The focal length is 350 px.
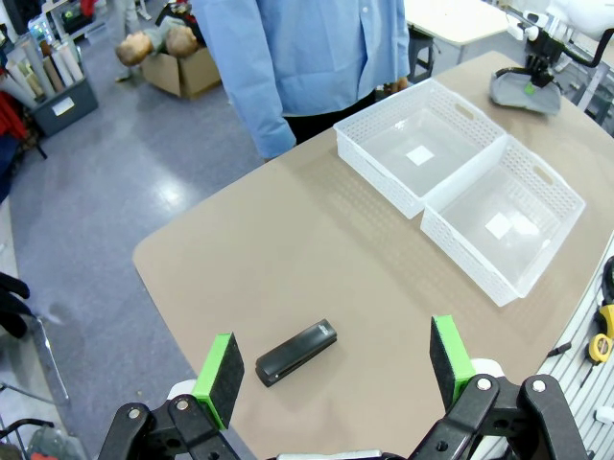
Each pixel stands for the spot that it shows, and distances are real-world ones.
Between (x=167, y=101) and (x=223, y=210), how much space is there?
204.2 cm

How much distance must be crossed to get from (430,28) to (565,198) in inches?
30.58

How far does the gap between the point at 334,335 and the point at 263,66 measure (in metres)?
0.467

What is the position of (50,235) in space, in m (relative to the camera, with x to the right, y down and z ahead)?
(-1.518, -0.002, 1.650)

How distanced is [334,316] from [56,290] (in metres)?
1.674

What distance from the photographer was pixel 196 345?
480mm

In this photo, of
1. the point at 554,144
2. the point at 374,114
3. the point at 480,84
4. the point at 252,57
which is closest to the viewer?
the point at 252,57

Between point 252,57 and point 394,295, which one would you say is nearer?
point 394,295

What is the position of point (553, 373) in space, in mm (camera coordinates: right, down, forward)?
(504, 284, 553)

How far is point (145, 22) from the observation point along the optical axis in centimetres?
302.3

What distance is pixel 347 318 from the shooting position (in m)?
0.500

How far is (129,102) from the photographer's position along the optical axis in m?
2.259

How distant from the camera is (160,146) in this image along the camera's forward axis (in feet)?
6.478

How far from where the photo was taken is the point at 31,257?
157.1 centimetres

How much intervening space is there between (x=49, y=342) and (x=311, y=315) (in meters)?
1.575

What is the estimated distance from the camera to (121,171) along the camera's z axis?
74.33 inches

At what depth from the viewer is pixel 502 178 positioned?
63.3 centimetres

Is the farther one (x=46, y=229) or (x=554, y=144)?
(x=46, y=229)

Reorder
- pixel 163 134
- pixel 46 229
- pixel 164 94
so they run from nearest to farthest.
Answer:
1. pixel 46 229
2. pixel 163 134
3. pixel 164 94

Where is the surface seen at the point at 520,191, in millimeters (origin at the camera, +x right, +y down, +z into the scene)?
(432, -91, 616)

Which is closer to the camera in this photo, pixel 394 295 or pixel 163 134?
pixel 394 295

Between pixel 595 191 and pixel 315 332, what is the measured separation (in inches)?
28.98

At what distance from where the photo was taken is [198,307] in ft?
1.676
